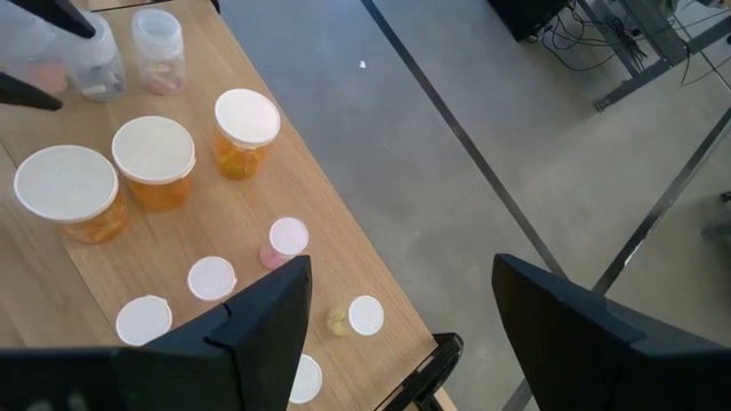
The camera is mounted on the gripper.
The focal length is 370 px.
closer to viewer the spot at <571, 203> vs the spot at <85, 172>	the spot at <85, 172>
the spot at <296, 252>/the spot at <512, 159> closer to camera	the spot at <296, 252>
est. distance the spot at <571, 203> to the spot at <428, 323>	1.19 meters
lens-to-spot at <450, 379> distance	1.43 meters
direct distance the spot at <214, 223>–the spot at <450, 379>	1.38 meters
